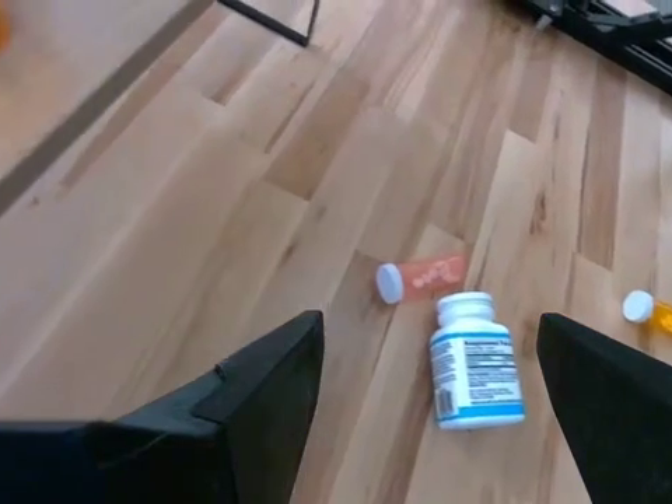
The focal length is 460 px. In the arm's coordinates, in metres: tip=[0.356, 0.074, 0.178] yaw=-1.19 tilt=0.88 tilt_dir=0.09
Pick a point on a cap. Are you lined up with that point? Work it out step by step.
Cap: pixel (388, 277)
Where the gripper would land if it went straight down: (314, 428)
Gap right in the picture ≈ 0.039 m
Gap up in the picture ≈ 0.095 m
Picture right, in the arm's axes = (cos(yaw), sin(yaw)) = (cos(-1.19), sin(-1.19)) = (0.372, -0.928)
Picture up, in the arm's axes = (-sin(yaw), cos(yaw)) = (0.928, 0.372)
Move = gap right * picture right + gap up * picture up = 0.039 * (0.372, -0.928) + 0.095 * (0.928, 0.372) = (0.103, -0.001) m
Goal = tip + move = (0.356, 0.074) + (0.103, -0.001) = (0.459, 0.073) m
Distance to move = sqrt(0.103^2 + (-0.001)^2) = 0.103 m
Lined up (within 0.02 m)? 0.103 >= 0.02, so no
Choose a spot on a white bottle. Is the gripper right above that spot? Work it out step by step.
White bottle: pixel (478, 401)
Where the gripper would land if it went straight down: (314, 428)
Gap right in the picture ≈ 0.091 m
Gap up in the picture ≈ 0.014 m
Picture right, in the arm's axes = (cos(yaw), sin(yaw)) = (cos(-1.19), sin(-1.19)) = (0.372, -0.928)
Picture up, in the arm's axes = (-sin(yaw), cos(yaw)) = (0.928, 0.372)
Move = gap right * picture right + gap up * picture up = 0.091 * (0.372, -0.928) + 0.014 * (0.928, 0.372) = (0.047, -0.079) m
Goal = tip + move = (0.356, 0.074) + (0.047, -0.079) = (0.403, -0.005) m
Distance to move = sqrt(0.047^2 + (-0.079)^2) = 0.092 m
Lined up (within 0.02 m)? 0.092 >= 0.02, so no
